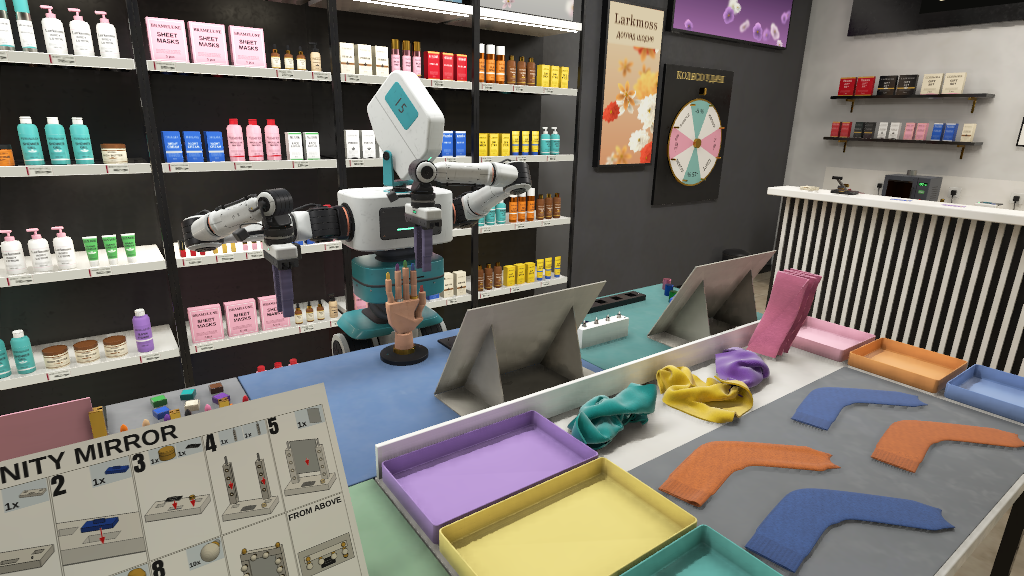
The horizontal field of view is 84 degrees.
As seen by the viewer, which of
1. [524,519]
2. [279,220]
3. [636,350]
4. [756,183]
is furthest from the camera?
[756,183]

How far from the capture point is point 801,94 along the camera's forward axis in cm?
558.2

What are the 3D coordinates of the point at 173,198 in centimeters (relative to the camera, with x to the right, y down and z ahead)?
(-159.7, -42.2, 266.9)

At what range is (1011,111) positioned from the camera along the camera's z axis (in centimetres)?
434.1

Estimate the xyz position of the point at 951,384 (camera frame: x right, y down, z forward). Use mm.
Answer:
(1130, 248, 1455)

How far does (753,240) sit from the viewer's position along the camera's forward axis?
18.985ft

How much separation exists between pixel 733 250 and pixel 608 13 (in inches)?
98.12

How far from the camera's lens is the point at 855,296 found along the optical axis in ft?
9.716

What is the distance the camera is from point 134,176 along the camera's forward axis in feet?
8.394

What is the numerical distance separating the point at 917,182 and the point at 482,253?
3.555 metres

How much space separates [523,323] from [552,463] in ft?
1.195

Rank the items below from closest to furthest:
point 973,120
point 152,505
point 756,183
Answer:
point 152,505 < point 973,120 < point 756,183

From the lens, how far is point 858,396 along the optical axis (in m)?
1.416

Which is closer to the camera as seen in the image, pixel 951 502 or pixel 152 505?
pixel 152 505

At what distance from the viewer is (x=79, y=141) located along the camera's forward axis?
2.144 meters

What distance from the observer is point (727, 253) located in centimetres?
525.1

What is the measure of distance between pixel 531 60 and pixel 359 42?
3.140 ft

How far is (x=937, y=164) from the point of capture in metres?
4.771

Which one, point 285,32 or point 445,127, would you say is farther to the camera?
point 445,127

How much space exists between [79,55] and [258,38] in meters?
0.643

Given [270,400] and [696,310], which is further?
[696,310]

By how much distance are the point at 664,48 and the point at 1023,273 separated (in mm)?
2843

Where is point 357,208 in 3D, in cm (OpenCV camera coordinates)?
(-44.4, -22.8, 162.6)
